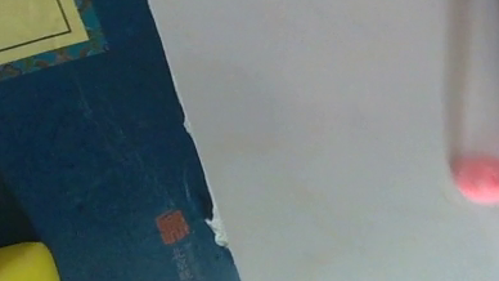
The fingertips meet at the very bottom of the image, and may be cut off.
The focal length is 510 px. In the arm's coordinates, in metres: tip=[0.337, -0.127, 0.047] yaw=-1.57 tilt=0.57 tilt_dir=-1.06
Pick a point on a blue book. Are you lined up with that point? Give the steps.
Blue book: at (41, 159)
Spot straight below the gripper: (232, 209)
Offset right in the picture: about -0.039 m
Offset up in the picture: about 0.020 m
Picture right, in the arm's axes = (cos(yaw), sin(yaw)) = (cos(-1.57), sin(-1.57)) = (0.001, -1.000)
Picture up, in the arm's axes = (-sin(yaw), cos(yaw)) = (1.000, 0.001)
Move = offset right * picture right + offset up * picture up = -0.039 * (0.001, -1.000) + 0.020 * (1.000, 0.001) = (0.020, 0.039) m
Target = tip + move = (0.337, -0.127) + (0.020, 0.039) = (0.357, -0.088) m
Distance to move = sqrt(0.020^2 + 0.039^2) = 0.044 m
Lined up (within 0.02 m)? 0.044 >= 0.02, so no
